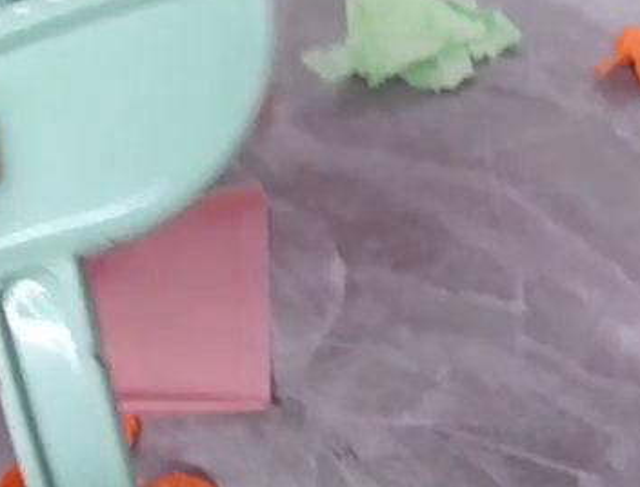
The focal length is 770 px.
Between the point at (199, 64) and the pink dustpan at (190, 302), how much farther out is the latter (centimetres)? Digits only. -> 27.7
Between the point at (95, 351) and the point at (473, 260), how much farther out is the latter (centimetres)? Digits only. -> 26.1
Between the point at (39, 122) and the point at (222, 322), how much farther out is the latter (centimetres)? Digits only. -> 26.5
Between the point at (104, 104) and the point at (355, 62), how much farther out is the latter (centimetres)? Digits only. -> 34.5
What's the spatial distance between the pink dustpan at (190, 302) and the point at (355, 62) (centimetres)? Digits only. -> 19.0
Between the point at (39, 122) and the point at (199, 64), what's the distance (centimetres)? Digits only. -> 3.3
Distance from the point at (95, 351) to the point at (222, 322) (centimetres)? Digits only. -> 26.8
